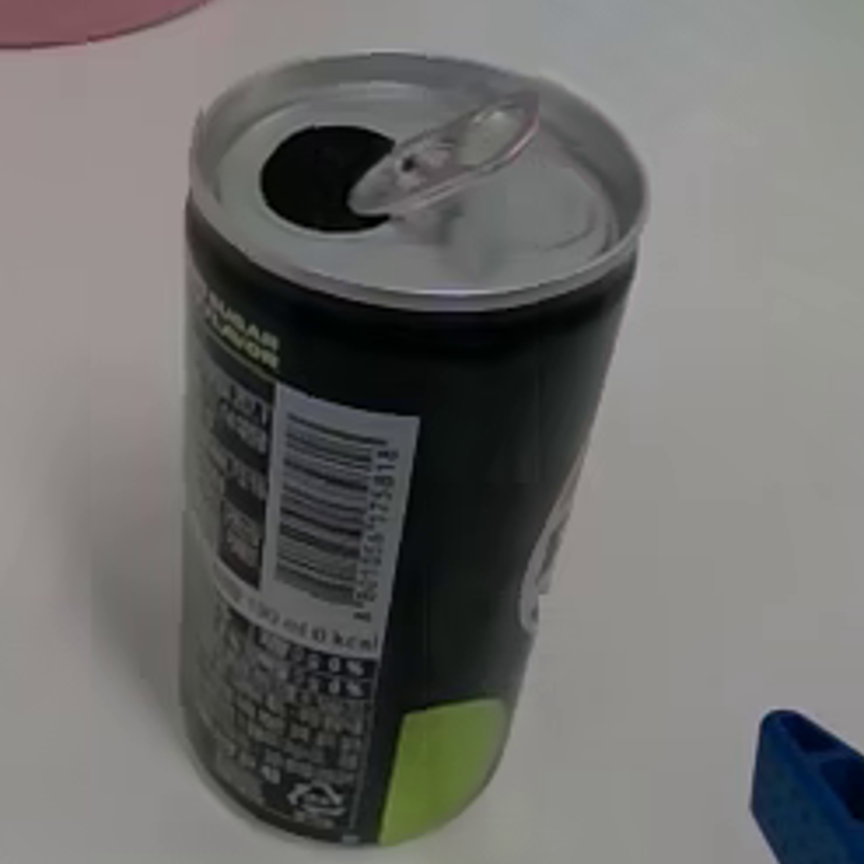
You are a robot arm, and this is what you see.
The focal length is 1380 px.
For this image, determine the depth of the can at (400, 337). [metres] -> 0.14 m
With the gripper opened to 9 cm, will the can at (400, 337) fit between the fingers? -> yes
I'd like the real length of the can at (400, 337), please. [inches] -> 4 in
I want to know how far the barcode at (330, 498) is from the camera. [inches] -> 6 in
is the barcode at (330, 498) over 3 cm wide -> no
